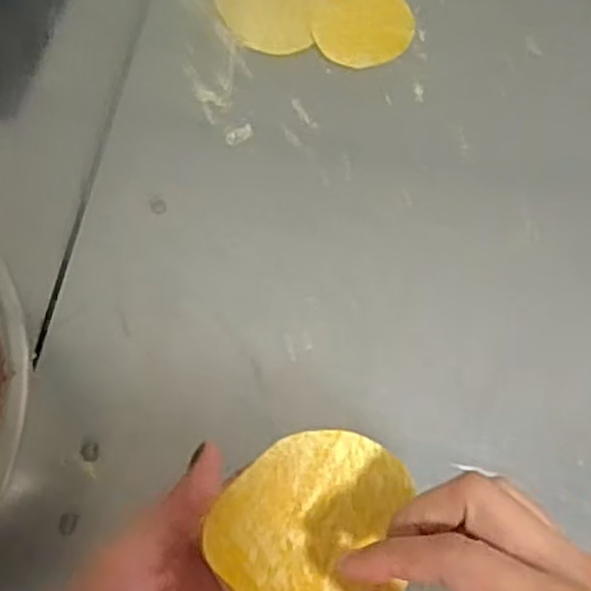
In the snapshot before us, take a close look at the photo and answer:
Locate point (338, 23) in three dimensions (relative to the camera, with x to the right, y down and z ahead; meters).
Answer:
(0.034, -0.215, 0.606)

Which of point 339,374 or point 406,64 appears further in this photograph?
point 406,64

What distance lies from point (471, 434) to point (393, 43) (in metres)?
0.311

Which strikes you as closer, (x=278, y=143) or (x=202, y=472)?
(x=202, y=472)

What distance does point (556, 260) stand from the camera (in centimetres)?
54.5

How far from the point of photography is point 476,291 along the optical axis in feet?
1.735

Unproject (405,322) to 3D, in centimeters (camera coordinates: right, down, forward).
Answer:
(7.6, 1.8, 51.9)

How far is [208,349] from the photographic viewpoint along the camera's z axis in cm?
50.8

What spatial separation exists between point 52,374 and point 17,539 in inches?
4.09

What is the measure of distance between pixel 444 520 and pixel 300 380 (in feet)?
0.814

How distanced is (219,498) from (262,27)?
0.417m

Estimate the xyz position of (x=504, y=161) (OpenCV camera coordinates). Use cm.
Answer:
(15.8, -10.1, 57.6)

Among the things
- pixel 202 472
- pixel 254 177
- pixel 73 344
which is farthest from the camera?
pixel 254 177

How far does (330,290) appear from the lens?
0.525 metres

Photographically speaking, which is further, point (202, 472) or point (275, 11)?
point (275, 11)

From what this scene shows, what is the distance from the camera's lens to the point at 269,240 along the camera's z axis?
534 millimetres

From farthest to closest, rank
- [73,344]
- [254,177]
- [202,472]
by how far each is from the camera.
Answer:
[254,177] → [73,344] → [202,472]

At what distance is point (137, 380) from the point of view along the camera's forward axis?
49.7cm

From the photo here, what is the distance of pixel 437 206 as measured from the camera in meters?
0.553

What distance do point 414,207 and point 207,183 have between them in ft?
0.495

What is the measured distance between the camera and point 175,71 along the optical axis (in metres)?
0.581

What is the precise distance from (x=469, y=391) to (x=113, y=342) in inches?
9.51

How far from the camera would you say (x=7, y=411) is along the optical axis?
1.206 feet
